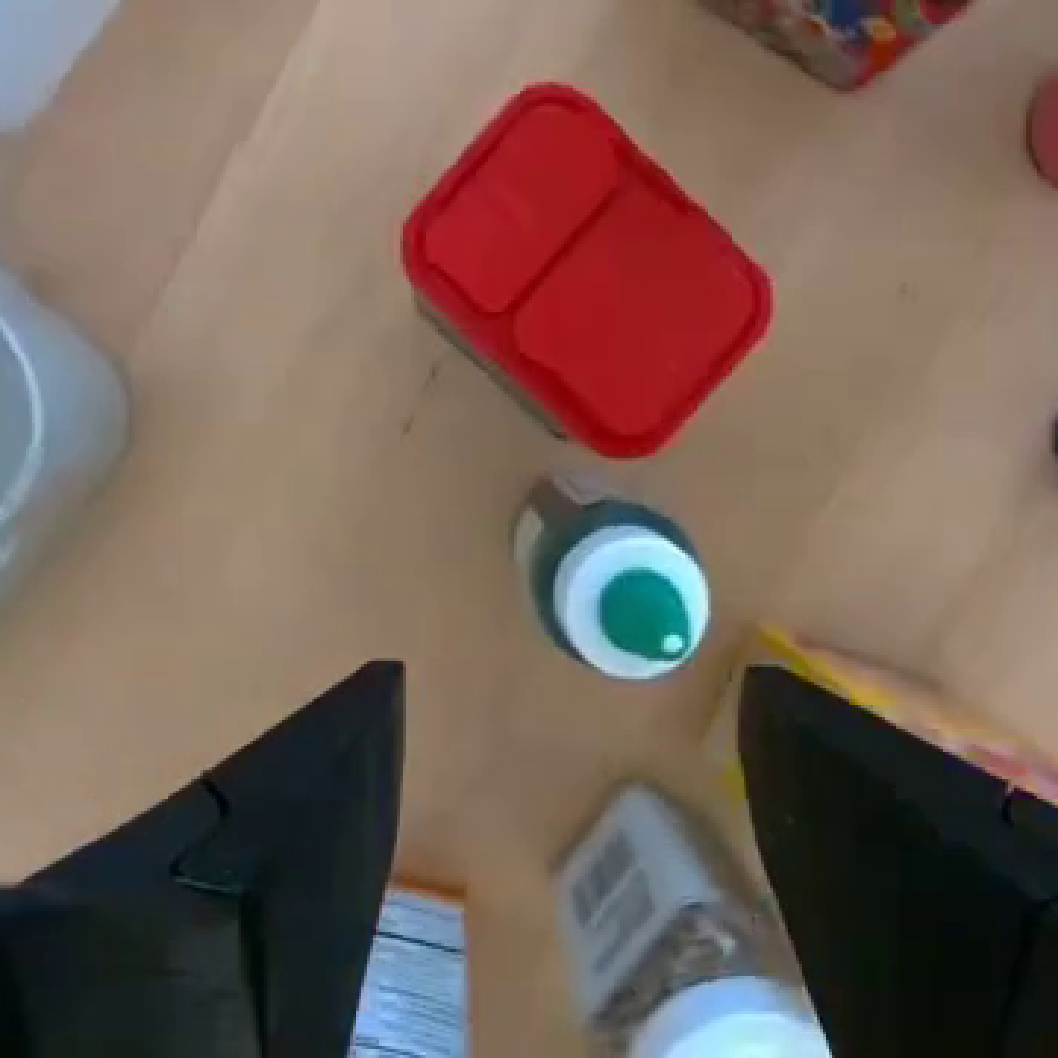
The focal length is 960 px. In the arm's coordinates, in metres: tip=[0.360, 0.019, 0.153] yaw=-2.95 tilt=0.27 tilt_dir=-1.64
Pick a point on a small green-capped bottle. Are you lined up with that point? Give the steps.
Small green-capped bottle: pixel (627, 598)
Where the gripper would land: (481, 554)
Error right in the picture ~ 0.020 m
Error up in the picture ~ 0.003 m
Picture right, in the arm's axes = (cos(yaw), sin(yaw)) = (cos(-2.95), sin(-2.95)) = (-0.982, -0.190)
Picture up, in the arm's axes = (-sin(yaw), cos(yaw)) = (0.190, -0.982)
Move = error right * picture right + error up * picture up = 0.020 * (-0.982, -0.190) + 0.003 * (0.190, -0.982) = (-0.019, -0.007) m
New position = tip + move = (0.360, 0.019) + (-0.019, -0.007) = (0.341, 0.012) m
Distance to move = sqrt((-0.019)**2 + (-0.007)**2) = 0.02025 m
Lined up (within 0.02 m)? 0.02025 >= 0.02, so no
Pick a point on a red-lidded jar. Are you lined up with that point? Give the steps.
Red-lidded jar: pixel (583, 265)
Where the gripper would land: (481, 554)
Error right in the picture ~ 0.015 m
Error up in the picture ~ 0.064 m
Picture right, in the arm's axes = (cos(yaw), sin(yaw)) = (cos(-2.95), sin(-2.95)) = (-0.982, -0.190)
Picture up, in the arm's axes = (-sin(yaw), cos(yaw)) = (0.190, -0.982)
Move = error right * picture right + error up * picture up = 0.015 * (-0.982, -0.190) + 0.064 * (0.190, -0.982) = (-0.003, -0.066) m
New position = tip + move = (0.360, 0.019) + (-0.003, -0.066) = (0.357, -0.047) m
Distance to move = sqrt((-0.003)**2 + (-0.066)**2) = 0.066 m
Lined up (within 0.02 m)? 0.066 >= 0.02, so no
